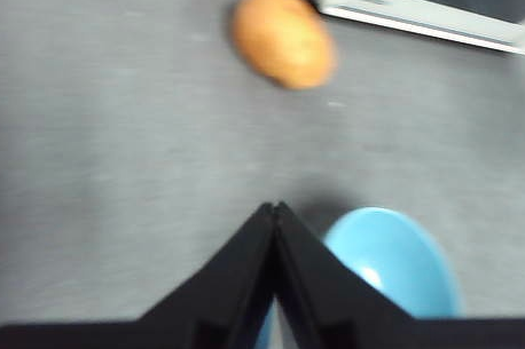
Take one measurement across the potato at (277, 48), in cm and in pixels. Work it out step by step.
Physical size ≈ 7.4 cm
Edge pixels: (263, 76), (304, 1)
Apparent size = sqrt((304 - 263)^2 + (76 - 1)^2) = 85 px
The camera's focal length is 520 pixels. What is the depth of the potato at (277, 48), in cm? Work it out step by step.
Depth = focal length * physical size / apparent size = 520 * 7.4 / 85 = 45.3 cm
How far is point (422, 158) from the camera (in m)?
0.511
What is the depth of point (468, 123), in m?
0.581
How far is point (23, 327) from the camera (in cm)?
5.7
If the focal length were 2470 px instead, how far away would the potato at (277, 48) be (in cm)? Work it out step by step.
Depth = focal length * physical size / apparent size = 2470 * 7.4 / 85 = 215.0 cm
